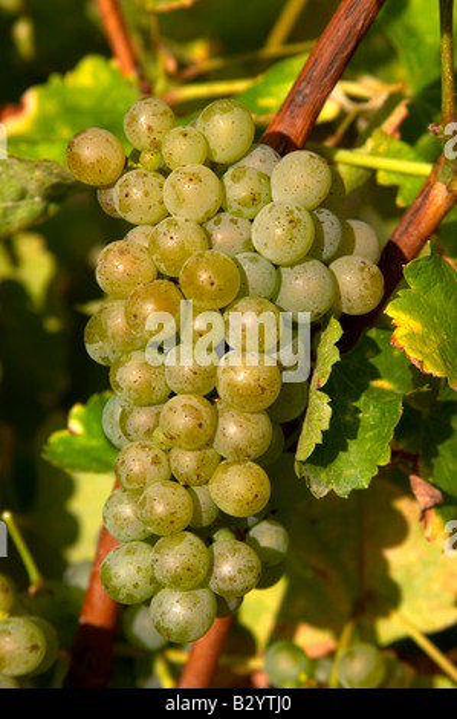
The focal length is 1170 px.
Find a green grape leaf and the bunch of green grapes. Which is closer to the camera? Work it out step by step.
Green grape leaf: at (359, 416), depth ≈ 31.0 cm
Bunch of green grapes: at (205, 346), depth ≈ 28.1 cm
Compare the depths: 28.1 < 31.0
Closer to the camera: bunch of green grapes
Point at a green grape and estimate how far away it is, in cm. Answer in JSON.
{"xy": [184, 614], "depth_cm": 28.2}
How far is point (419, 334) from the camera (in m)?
0.299
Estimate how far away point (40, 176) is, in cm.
34.7
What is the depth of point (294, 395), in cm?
29.3
